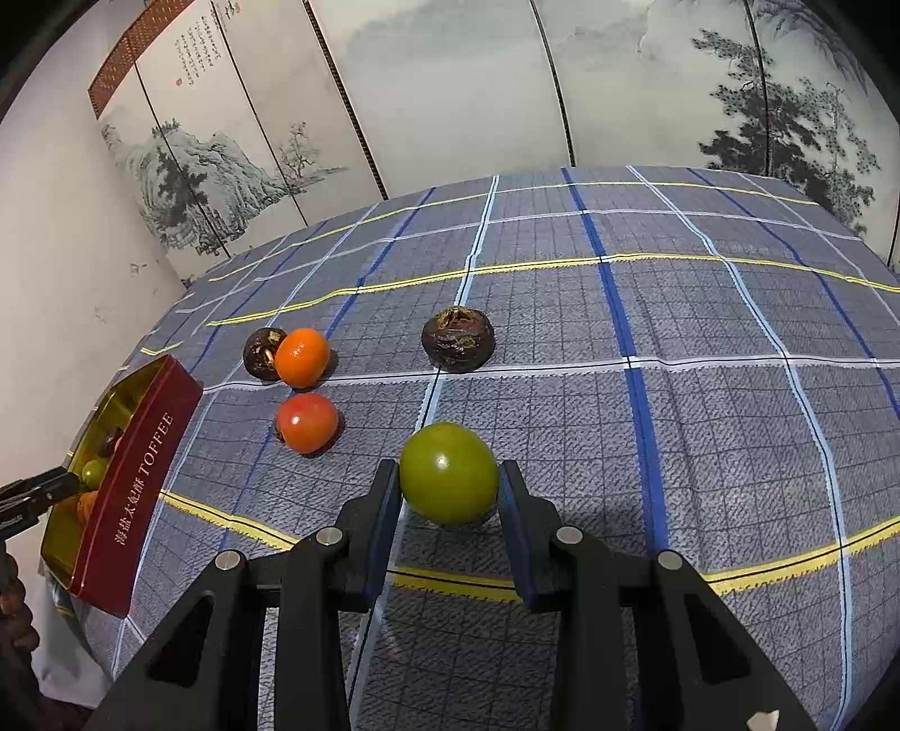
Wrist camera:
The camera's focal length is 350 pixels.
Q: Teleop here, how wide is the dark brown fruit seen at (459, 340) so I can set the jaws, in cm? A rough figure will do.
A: approx. 4 cm
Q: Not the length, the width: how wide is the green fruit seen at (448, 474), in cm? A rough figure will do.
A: approx. 3 cm
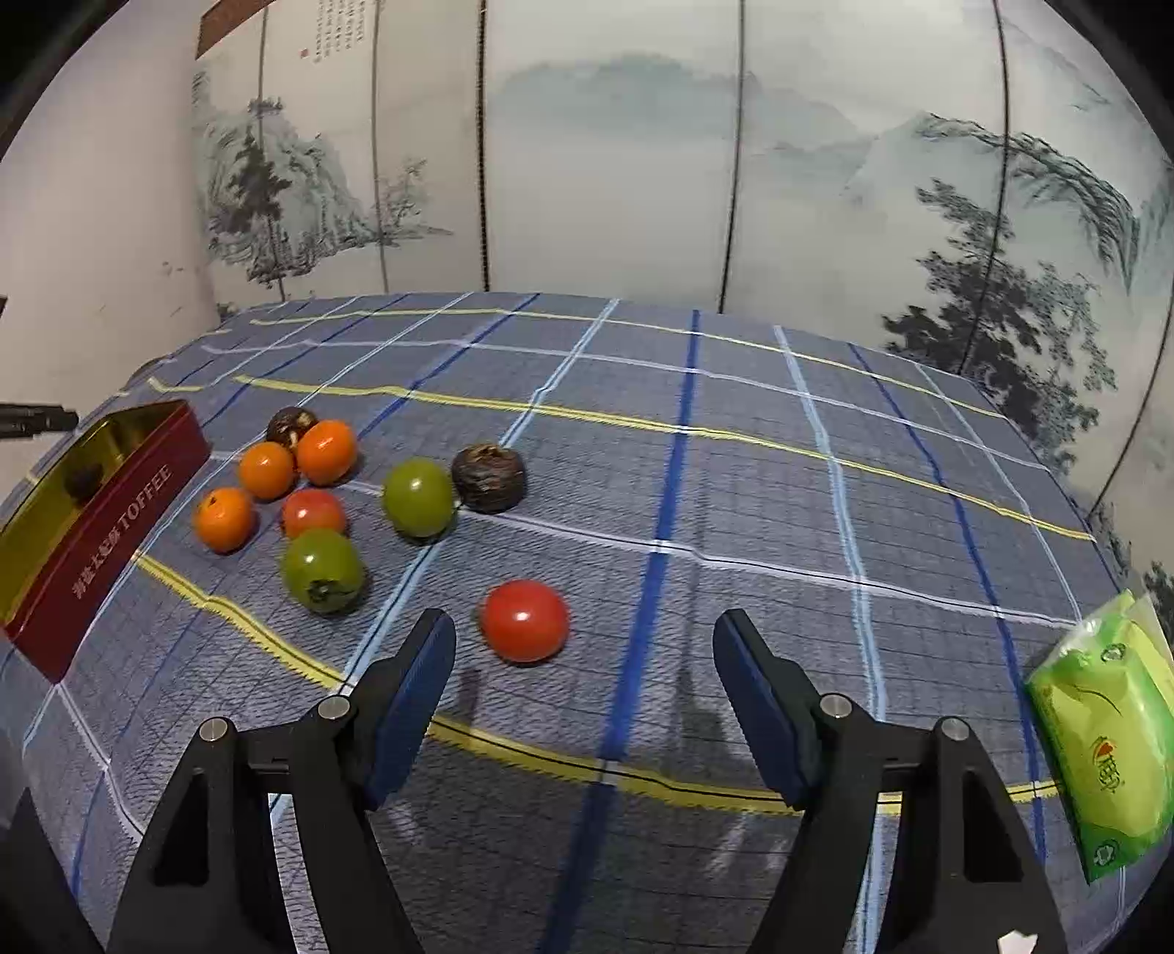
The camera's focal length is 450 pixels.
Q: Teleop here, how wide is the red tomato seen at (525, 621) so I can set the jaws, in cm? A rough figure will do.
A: approx. 3 cm
